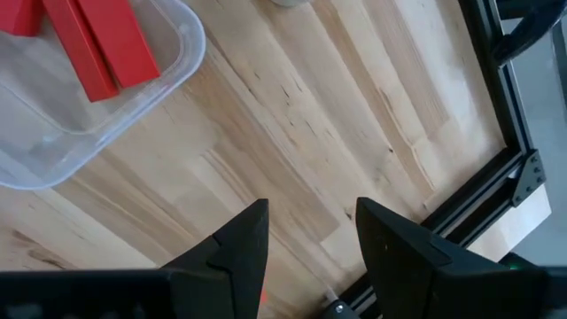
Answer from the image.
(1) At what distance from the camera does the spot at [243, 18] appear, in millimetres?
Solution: 238 mm.
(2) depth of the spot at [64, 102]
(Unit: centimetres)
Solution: 21.5 cm.
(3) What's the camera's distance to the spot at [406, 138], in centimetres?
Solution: 33.0 cm.
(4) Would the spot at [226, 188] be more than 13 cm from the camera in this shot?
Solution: Yep.
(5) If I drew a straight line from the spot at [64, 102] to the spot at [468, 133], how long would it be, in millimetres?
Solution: 421 mm.
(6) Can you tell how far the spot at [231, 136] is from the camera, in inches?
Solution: 10.4 in.
